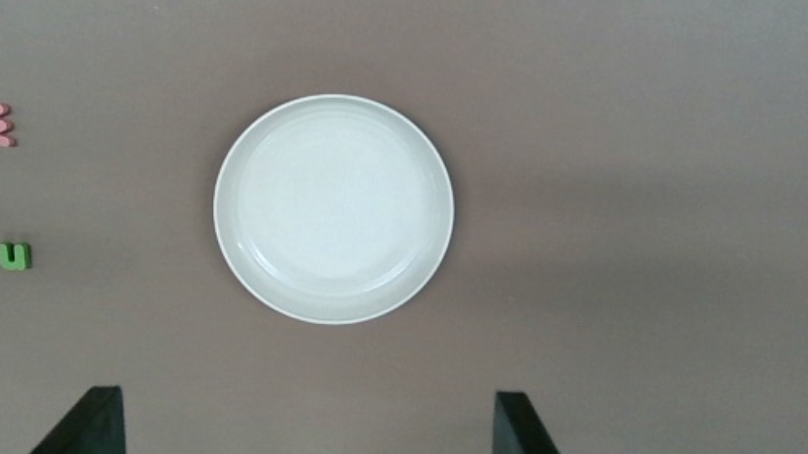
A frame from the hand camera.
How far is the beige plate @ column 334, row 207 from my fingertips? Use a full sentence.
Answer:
The distance from the fingertips to the beige plate is 0.377m.
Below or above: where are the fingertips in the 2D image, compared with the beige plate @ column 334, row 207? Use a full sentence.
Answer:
In the 2D image, the fingertips are below the beige plate @ column 334, row 207.
